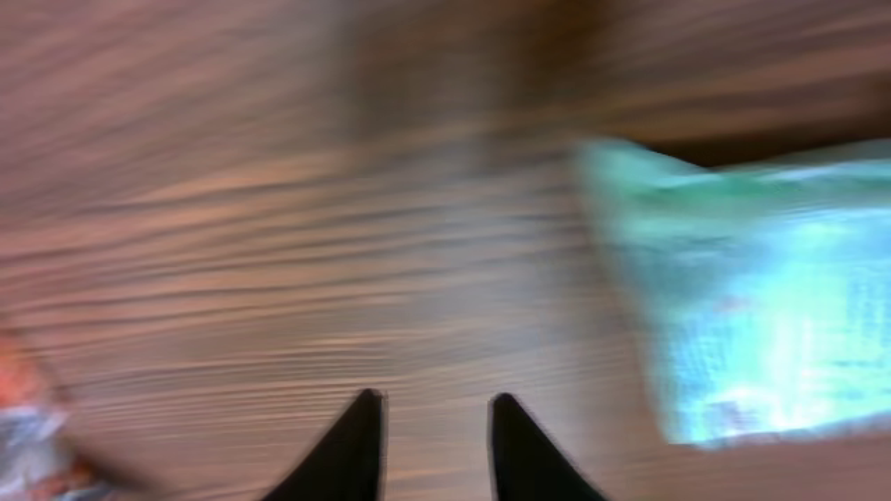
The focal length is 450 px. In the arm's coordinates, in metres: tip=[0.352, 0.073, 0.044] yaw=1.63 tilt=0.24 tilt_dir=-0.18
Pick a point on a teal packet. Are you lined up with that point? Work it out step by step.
Teal packet: pixel (749, 244)
Going straight down, the gripper lands at: (451, 262)
Offset right in the image ≈ 0.078 m
Offset up in the image ≈ 0.013 m
Image right, in the arm's axes = (cos(yaw), sin(yaw)) = (cos(1.63), sin(1.63)) = (-0.059, 0.998)
Image up, in the arm's axes = (-sin(yaw), cos(yaw)) = (-0.998, -0.059)
Move = offset right · image right + offset up · image up = 0.078 · (-0.059, 0.998) + 0.013 · (-0.998, -0.059) = (-0.018, 0.077) m
New position = tip + move = (0.352, 0.073) + (-0.018, 0.077) = (0.334, 0.150) m
Length of the move = √((-0.018)² + 0.077²) = 0.079 m
Lined up (within 0.02 m)? 0.079 ≥ 0.02, so no
